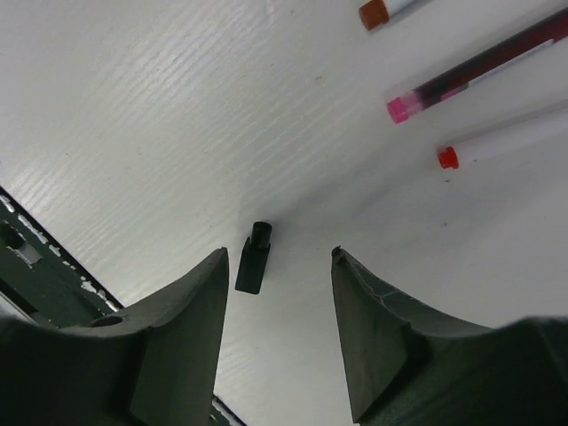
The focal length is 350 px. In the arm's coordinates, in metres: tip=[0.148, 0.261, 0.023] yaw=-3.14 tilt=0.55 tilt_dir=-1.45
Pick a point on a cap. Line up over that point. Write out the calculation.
Cap: at (448, 159)
Going straight down, the gripper lands at: (282, 237)
Offset right in the image ≈ 0.068 m
Offset up in the image ≈ 0.040 m
Image right, in the arm's axes = (cos(yaw), sin(yaw)) = (cos(-3.14), sin(-3.14)) = (-1.000, -0.002)
Image up, in the arm's axes = (-sin(yaw), cos(yaw)) = (0.002, -1.000)
Move = offset right · image right + offset up · image up = 0.068 · (-1.000, -0.002) + 0.040 · (0.002, -1.000) = (-0.068, -0.040) m
Target = tip + move = (0.148, 0.261) + (-0.068, -0.040) = (0.080, 0.221) m
Length of the move = √((-0.068)² + (-0.040)²) = 0.079 m
Lined up already (within 0.02 m)? 0.079 ≥ 0.02, so no
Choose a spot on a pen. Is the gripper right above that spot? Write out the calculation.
Pen: at (551, 30)
Going straight down, the gripper lands at: (282, 237)
Offset right in the image ≈ 0.095 m
Offset up in the image ≈ 0.087 m
Image right, in the arm's axes = (cos(yaw), sin(yaw)) = (cos(-3.14), sin(-3.14)) = (-1.000, -0.002)
Image up, in the arm's axes = (-sin(yaw), cos(yaw)) = (0.002, -1.000)
Move = offset right · image right + offset up · image up = 0.095 · (-1.000, -0.002) + 0.087 · (0.002, -1.000) = (-0.095, -0.087) m
Target = tip + move = (0.148, 0.261) + (-0.095, -0.087) = (0.053, 0.174) m
Length of the move = √((-0.095)² + (-0.087)²) = 0.129 m
Lined up (within 0.02 m)? 0.129 ≥ 0.02, so no
